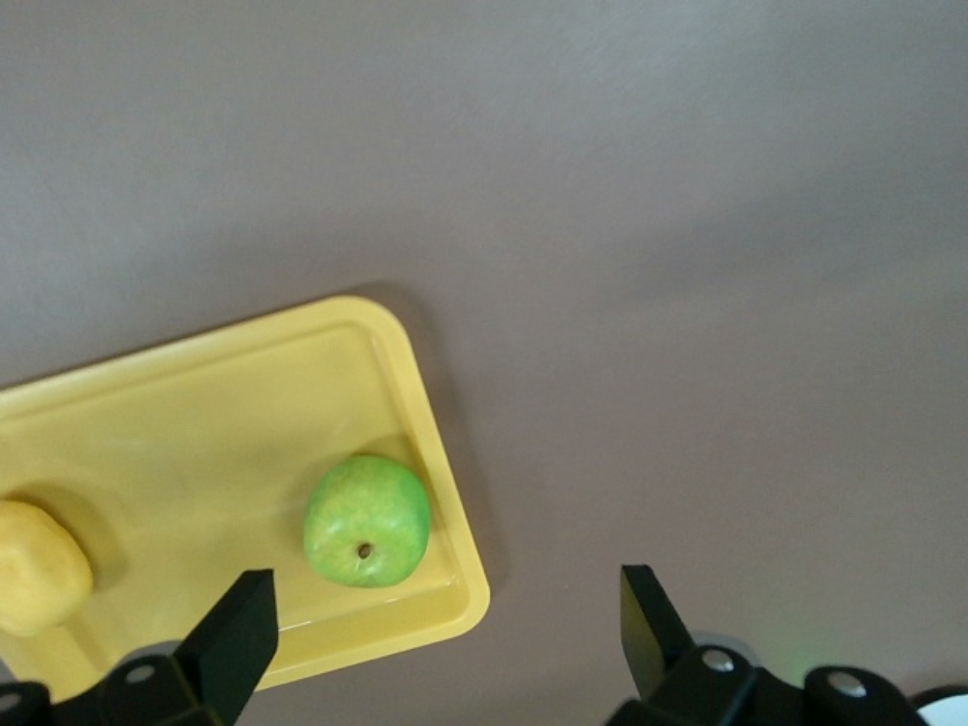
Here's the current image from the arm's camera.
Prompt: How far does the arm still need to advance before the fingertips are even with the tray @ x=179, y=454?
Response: Approx. 8.8 inches

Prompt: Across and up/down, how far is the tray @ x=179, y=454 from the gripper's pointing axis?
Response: Left: 7.5 inches, then down: 1.0 inches

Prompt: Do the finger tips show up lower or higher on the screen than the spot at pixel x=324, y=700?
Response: Higher

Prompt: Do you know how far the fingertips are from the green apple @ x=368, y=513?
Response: Approx. 7.5 inches

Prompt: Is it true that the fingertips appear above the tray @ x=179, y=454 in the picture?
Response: No

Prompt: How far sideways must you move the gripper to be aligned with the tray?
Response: Left: 7.5 inches

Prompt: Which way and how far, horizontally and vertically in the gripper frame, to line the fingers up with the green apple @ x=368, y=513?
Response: Left: 2.2 inches, then down: 1.9 inches

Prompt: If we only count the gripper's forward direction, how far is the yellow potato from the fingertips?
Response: Approx. 7.4 inches

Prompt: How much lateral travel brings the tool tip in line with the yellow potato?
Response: Left: 10.2 inches

